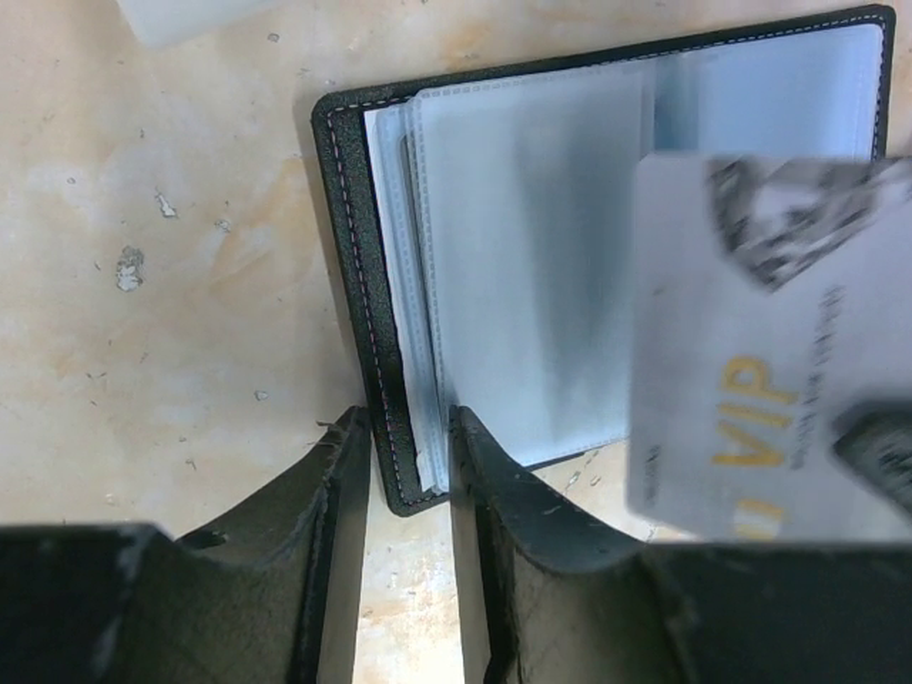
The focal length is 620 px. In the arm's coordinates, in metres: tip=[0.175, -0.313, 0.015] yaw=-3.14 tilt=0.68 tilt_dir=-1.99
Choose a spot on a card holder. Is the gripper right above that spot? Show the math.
Card holder: pixel (771, 89)
Where the gripper would land: (400, 415)
Gap right in the picture ≈ 0.100 m
Gap up in the picture ≈ 0.080 m
Picture right, in the arm's axes = (cos(yaw), sin(yaw)) = (cos(-3.14), sin(-3.14)) = (-1.000, -0.002)
Picture up, in the arm's axes = (-sin(yaw), cos(yaw)) = (0.002, -1.000)
Move = gap right × picture right + gap up × picture up = 0.100 × (-1.000, -0.002) + 0.080 × (0.002, -1.000) = (-0.100, -0.080) m
Goal = tip + move = (0.175, -0.313) + (-0.100, -0.080) = (0.075, -0.393) m
Distance to move = √((-0.100)² + (-0.080)²) = 0.128 m
Lined up (within 0.02 m)? 0.128 ≥ 0.02, so no
